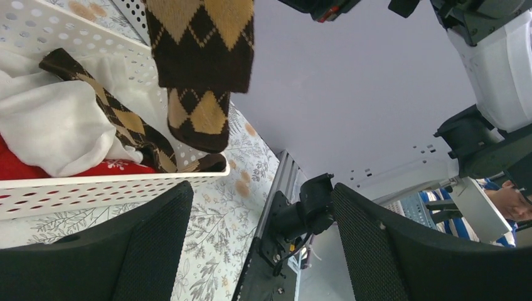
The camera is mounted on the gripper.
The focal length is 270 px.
The brown-and-tan argyle sock at (200, 29) sits 4.6 in from the gripper's fingertips.
Measured against the claw, the white perforated basket at (41, 28) lies left.
The white perforated basket at (41, 28) lies ahead of the gripper tips, along the gripper axis, by 8.2 in.
